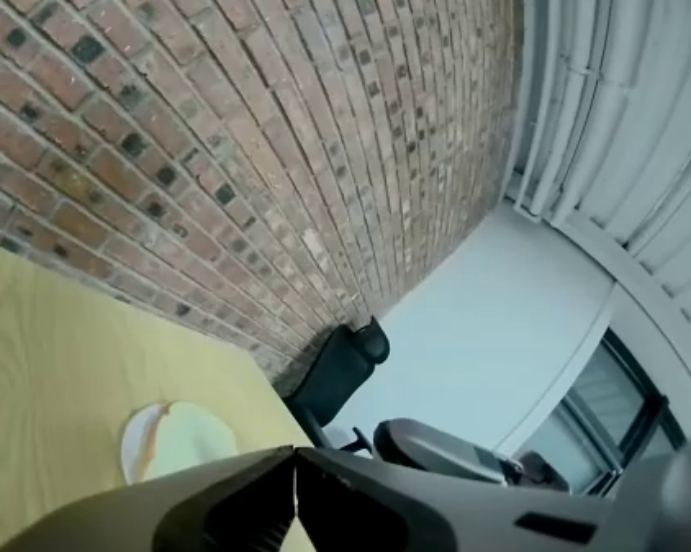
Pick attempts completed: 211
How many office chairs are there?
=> Just one.
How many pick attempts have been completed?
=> 211 pick attempts have been completed.
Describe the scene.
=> A tilted, wide-angle view shows a light wooden table beside a brick wall, with a pale, flat item resting on something white. A black chair stands past the table's edge, near a plain white wall. Pipes run along the ceiling, a dark-framed window is at the right, and gripper parts fill the bottom edge.
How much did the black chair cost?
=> I can't tell the chair's price from a photo.
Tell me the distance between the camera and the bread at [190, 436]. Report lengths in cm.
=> The camera is 20.1 cm from the bread at [190, 436].
